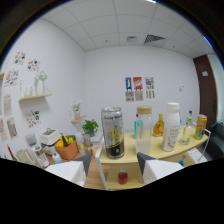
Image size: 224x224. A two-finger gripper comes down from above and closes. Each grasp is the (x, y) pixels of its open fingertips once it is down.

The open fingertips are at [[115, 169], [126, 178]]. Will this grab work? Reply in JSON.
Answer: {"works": true}

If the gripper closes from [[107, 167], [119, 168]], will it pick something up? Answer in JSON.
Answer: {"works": false, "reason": "misses"}

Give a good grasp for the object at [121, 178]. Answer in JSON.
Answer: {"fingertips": [[116, 173], [128, 172]]}

